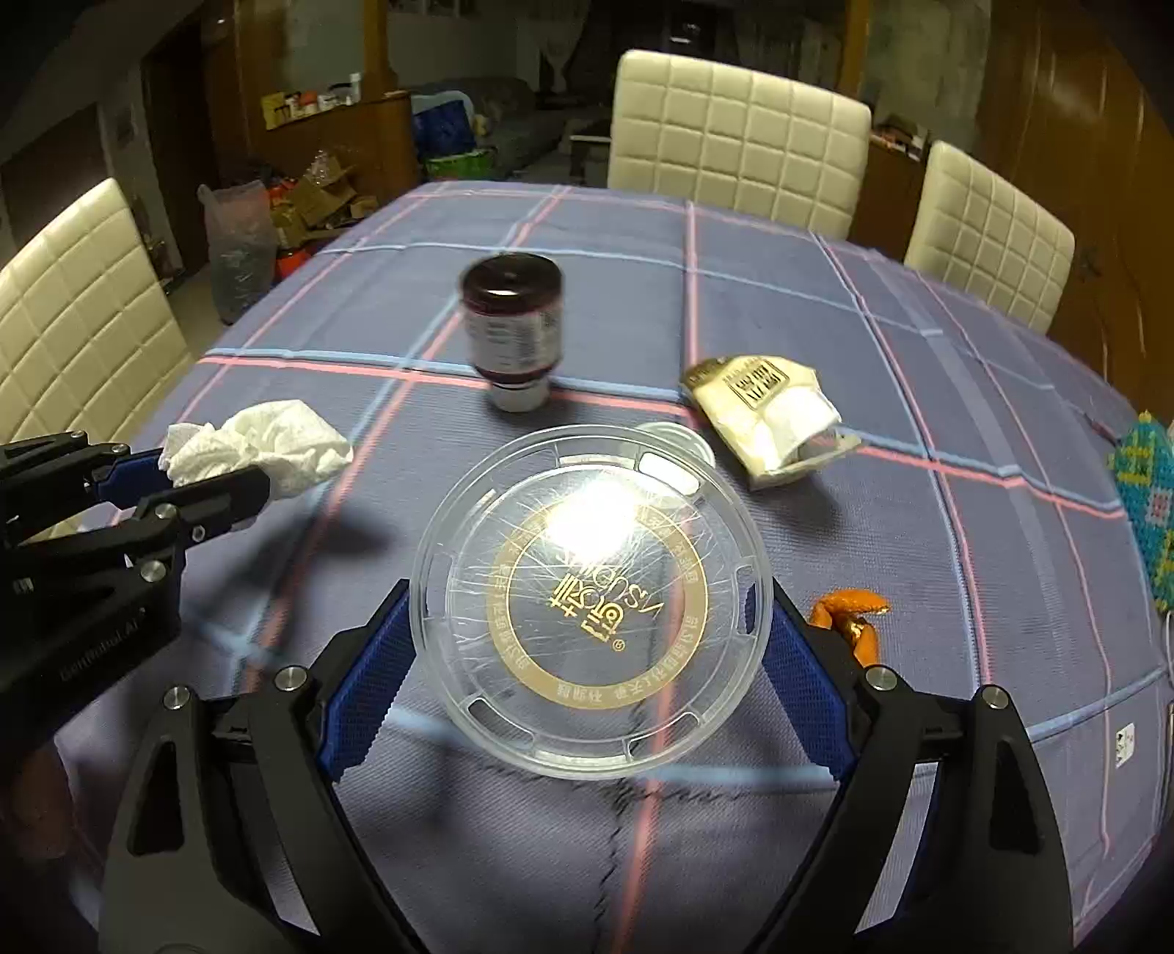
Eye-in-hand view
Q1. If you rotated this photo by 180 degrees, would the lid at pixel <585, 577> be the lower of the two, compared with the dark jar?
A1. No

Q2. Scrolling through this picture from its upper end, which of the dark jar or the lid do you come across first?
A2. The dark jar

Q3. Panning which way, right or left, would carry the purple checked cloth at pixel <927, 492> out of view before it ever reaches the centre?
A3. Left

